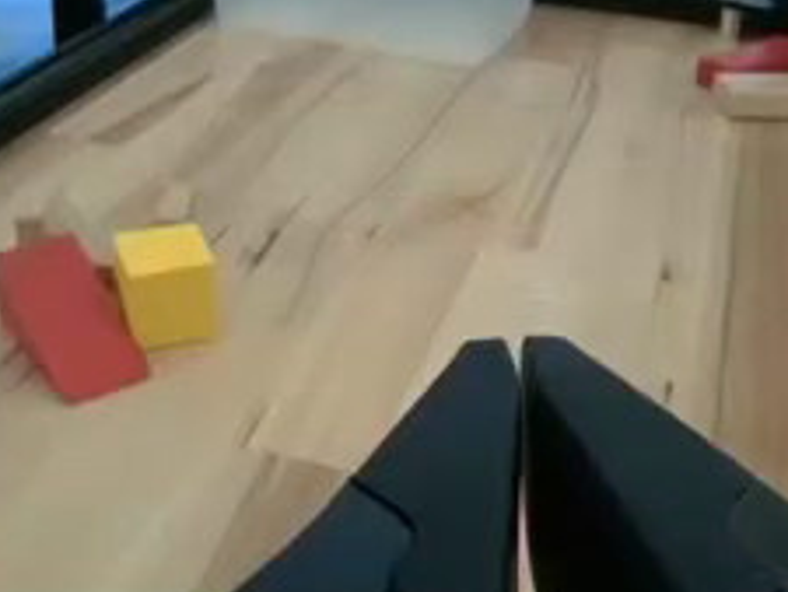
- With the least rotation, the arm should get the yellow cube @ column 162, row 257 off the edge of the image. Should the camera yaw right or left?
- Right
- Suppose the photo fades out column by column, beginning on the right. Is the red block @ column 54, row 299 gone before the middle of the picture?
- No
